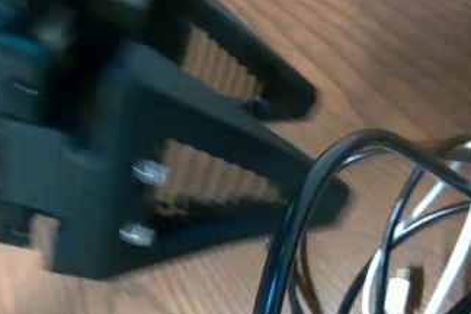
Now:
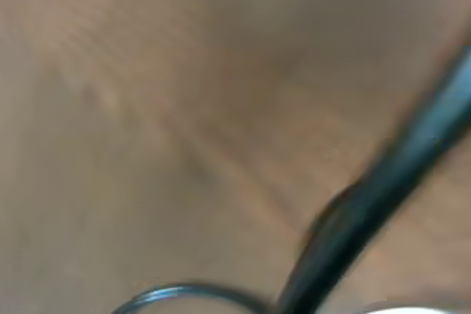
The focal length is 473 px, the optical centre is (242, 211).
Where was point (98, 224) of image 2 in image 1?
hidden
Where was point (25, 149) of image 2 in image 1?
hidden
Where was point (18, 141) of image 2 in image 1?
hidden
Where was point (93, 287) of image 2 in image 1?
hidden
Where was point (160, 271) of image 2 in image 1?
hidden
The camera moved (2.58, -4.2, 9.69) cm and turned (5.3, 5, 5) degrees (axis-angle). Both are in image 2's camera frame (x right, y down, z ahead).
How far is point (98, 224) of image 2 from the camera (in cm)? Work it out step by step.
In image 1: hidden, so can't triangulate
Depth by eye ≈ 28.2 cm
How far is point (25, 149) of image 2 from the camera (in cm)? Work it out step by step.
In image 1: hidden, so can't triangulate
Depth by eye ≈ 36.1 cm
